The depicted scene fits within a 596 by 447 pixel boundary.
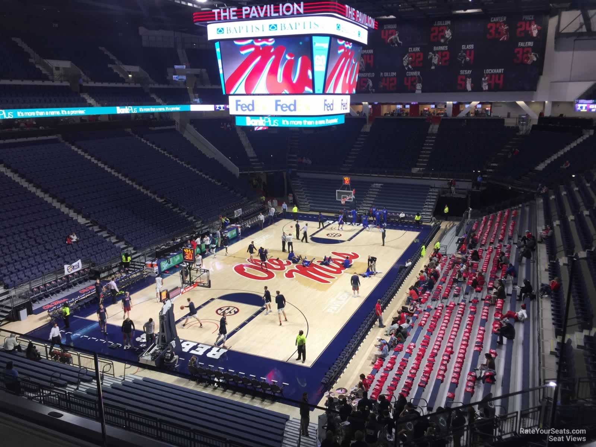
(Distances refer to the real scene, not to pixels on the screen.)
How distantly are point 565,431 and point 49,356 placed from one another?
546 inches

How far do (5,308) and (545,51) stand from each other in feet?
113

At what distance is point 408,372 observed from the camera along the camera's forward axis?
45.4 feet

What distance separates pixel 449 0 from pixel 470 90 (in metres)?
7.39

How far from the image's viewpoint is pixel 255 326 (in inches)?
704

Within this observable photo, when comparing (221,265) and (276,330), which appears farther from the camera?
(221,265)

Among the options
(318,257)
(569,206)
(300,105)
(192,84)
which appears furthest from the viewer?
(192,84)

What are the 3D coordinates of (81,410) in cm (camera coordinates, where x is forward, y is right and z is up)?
(850, -385, -332)

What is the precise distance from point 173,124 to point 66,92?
1035cm

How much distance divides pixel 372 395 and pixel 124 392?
6.27 metres

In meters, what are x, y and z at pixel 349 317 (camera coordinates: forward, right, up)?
(18.70, 2.02, -3.67)

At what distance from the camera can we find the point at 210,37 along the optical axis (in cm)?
1819

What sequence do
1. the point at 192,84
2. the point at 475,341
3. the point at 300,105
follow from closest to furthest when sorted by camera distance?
the point at 475,341 → the point at 300,105 → the point at 192,84

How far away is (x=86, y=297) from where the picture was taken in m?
20.2

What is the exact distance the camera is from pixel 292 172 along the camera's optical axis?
135ft

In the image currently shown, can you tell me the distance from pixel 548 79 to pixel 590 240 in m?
20.6

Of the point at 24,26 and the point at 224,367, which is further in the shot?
the point at 24,26

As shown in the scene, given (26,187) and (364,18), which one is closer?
(364,18)

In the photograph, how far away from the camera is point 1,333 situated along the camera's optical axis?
17.2 meters

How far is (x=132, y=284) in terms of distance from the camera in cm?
2236

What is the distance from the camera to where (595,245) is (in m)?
15.5

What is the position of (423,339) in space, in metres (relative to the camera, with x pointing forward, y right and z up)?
(15.49, 4.07, -3.74)

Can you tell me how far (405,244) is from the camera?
28.5 m
